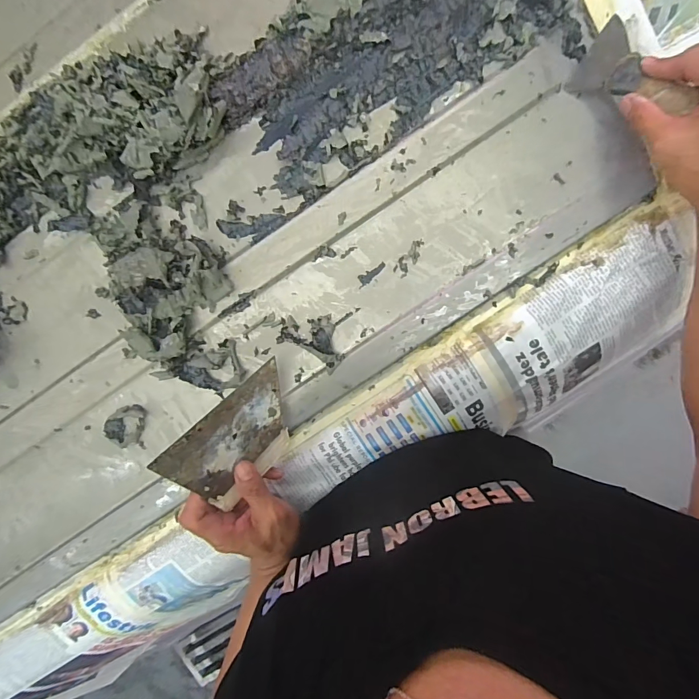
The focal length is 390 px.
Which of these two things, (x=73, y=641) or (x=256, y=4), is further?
(x=73, y=641)

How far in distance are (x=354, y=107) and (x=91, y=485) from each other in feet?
1.640

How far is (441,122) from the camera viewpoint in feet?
1.255

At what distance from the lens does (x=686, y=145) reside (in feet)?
1.019

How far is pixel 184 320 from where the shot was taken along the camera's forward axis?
0.408m

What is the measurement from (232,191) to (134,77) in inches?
5.43

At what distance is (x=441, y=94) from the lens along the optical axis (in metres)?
0.386

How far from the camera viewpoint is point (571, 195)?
0.388m

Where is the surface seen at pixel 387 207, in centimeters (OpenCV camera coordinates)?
(3.9, -14.6, 39.8)

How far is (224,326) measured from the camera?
1.375 feet

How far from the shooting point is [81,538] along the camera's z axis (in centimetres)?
46.0

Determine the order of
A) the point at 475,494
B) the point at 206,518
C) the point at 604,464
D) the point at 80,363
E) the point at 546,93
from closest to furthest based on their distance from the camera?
the point at 475,494
the point at 206,518
the point at 546,93
the point at 80,363
the point at 604,464

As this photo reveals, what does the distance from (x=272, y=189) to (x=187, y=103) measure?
0.103 meters

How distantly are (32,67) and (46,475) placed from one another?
1.451 feet

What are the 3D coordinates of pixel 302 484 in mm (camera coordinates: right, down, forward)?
(-52, 150, 431)

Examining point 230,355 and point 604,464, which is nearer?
point 230,355

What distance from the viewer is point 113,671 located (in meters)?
0.677

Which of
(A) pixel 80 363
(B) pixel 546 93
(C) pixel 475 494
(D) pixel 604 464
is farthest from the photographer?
(D) pixel 604 464

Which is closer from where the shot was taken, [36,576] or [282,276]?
[282,276]

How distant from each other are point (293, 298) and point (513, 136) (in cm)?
27.7

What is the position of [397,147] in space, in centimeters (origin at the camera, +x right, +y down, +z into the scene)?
(4.9, -20.3, 38.9)

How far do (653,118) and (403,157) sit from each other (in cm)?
21.5

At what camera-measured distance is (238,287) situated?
0.409 m
